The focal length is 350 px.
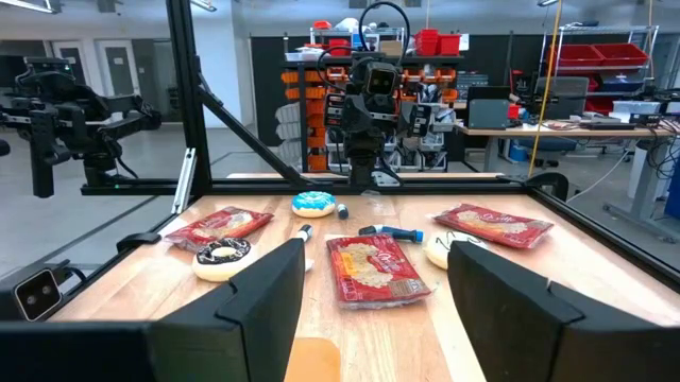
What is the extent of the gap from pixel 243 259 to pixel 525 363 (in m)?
0.41

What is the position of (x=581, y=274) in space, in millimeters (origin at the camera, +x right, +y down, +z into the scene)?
(312, 106, 443)

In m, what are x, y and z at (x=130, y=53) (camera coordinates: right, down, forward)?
(-2.937, -1.930, 4.715)

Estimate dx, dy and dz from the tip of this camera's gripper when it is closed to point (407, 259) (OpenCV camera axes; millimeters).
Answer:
(77, 71, 349)

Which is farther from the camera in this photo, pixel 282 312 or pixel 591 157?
pixel 591 157

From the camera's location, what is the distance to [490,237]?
0.53 meters

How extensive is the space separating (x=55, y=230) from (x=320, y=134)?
2152 mm

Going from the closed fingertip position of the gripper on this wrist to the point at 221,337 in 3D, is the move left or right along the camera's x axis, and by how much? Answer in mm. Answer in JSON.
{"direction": "left", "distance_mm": 29}

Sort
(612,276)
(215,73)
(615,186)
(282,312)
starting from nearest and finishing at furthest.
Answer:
1. (282,312)
2. (612,276)
3. (615,186)
4. (215,73)

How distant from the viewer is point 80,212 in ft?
9.66

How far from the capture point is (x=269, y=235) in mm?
570

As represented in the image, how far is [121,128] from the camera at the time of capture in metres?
0.75

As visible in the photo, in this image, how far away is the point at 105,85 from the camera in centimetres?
480.9

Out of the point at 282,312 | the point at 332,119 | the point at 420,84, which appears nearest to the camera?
the point at 282,312

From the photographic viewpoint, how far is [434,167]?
2.33 metres

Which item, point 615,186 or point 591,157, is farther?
point 591,157

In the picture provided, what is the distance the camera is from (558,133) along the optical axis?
2149 millimetres

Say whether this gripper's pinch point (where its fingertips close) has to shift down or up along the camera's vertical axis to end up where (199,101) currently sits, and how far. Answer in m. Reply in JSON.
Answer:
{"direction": "up", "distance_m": 0.208}

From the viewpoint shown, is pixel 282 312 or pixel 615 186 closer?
pixel 282 312

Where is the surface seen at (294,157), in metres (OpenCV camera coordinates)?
(-0.394, -0.293, 2.876)

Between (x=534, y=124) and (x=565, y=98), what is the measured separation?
96.4 cm

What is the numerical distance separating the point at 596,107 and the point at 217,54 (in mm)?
4823

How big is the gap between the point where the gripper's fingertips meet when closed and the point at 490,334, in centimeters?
4.0

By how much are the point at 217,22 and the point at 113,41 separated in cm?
142.6

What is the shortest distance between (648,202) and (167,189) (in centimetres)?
327.4

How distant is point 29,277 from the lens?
0.35 m

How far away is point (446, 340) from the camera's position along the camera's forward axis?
0.34 metres
